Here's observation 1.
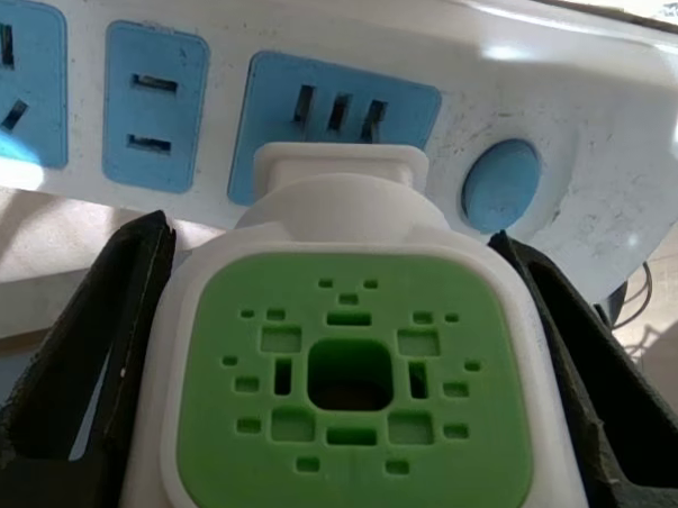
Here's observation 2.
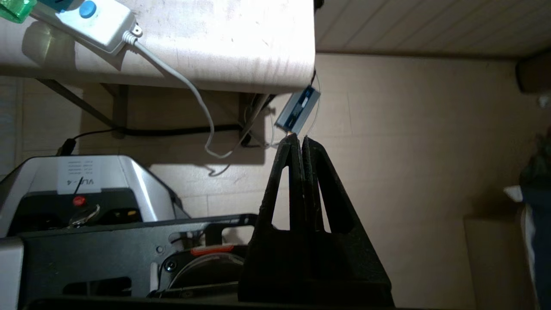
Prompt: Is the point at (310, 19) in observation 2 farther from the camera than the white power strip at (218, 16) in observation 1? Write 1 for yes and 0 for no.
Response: 1

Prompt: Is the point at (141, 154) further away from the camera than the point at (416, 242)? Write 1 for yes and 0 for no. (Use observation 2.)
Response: 0

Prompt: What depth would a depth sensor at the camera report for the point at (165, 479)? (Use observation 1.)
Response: 0.072m

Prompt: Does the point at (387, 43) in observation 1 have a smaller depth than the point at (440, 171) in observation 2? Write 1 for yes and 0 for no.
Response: 1

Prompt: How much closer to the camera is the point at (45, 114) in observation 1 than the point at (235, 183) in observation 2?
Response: 0.890m

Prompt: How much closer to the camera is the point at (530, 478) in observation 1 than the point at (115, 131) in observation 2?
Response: 0.895m

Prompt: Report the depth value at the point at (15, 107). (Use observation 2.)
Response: 0.927m

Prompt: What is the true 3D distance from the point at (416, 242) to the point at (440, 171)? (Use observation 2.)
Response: 0.321m

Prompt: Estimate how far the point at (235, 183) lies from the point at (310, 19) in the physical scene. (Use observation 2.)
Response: 0.746m

